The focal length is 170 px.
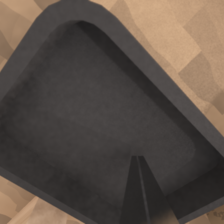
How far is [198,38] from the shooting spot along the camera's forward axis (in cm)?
7.2

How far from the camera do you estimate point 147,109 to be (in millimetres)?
85

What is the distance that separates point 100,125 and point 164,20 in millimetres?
56

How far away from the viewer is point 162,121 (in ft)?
0.286

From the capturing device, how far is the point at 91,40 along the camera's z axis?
0.072 meters

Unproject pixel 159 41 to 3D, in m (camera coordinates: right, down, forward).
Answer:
(0.020, -0.030, 0.073)

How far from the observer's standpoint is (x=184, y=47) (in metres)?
0.074

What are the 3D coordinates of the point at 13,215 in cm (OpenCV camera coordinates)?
(-7.5, 7.9, 13.4)

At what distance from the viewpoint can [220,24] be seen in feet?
0.227

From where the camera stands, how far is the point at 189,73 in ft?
0.258

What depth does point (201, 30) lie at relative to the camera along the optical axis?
7.0cm

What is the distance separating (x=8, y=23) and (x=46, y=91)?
3.1 centimetres

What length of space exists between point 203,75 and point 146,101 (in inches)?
1.11

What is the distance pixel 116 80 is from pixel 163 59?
23mm

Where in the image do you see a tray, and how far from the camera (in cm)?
[97, 120], 8.9 cm
